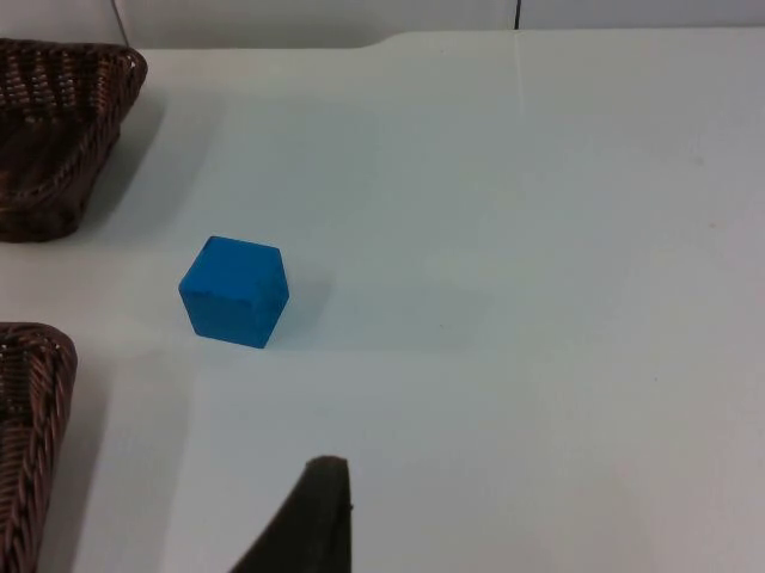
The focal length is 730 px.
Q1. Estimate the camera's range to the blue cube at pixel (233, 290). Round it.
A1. 0.45m.

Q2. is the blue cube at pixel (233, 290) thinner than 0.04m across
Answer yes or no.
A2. No.

